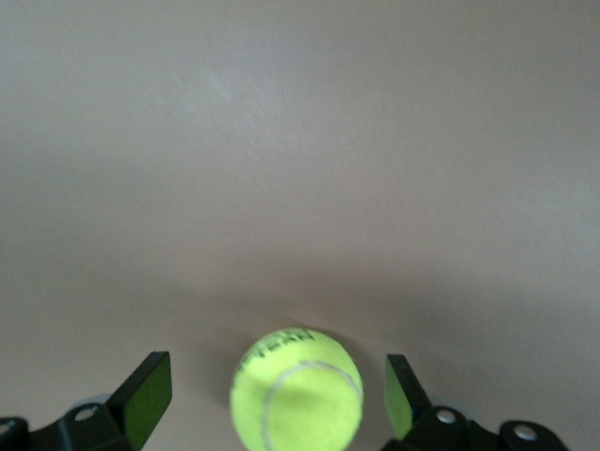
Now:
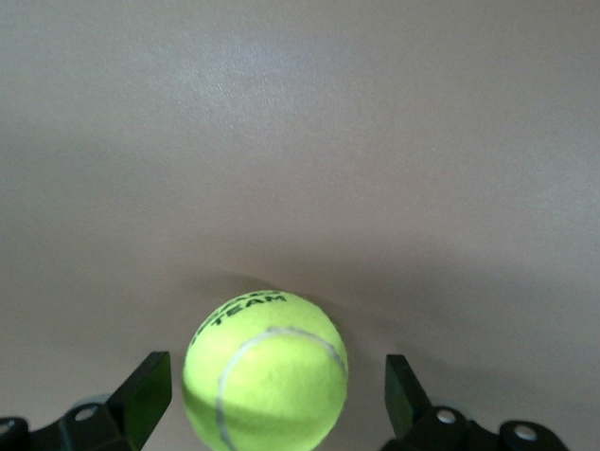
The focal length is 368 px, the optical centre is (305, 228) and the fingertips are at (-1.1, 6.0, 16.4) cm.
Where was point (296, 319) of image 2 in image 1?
[322, 354]
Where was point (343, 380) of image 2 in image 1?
[358, 403]
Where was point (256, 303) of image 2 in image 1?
[292, 341]
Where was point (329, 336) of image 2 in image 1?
[347, 368]
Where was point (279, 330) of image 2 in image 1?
[309, 363]
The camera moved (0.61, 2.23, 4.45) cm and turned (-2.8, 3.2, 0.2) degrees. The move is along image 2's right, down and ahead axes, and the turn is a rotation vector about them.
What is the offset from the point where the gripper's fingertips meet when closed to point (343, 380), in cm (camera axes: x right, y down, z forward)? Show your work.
Same point in image 1: (358, 403)
Lens distortion: small
Corrected for the turn = (358, 403) rotated by (2.8, -3.2, -0.2) degrees = (337, 380)
Disparity in x = 337 − 343 = -6 px, too small to triangulate
Depth ≈ 14.8 cm
Right of the camera = (x − centre x) × depth ÷ focal length = (343 − 305) × 14.8 ÷ 368 = 1.5 cm
Down from the camera = (y − centre y) × depth ÷ focal length = (380 − 228) × 14.8 ÷ 368 = 6.1 cm
Offset = (right, down, depth) − fingertips = (1.5, 6.1, 14.8) − (-1.1, 6.0, 16.4) = (2.6, 0.1, -1.6) cm
If I closed now, would that point be between the fingertips? maybe
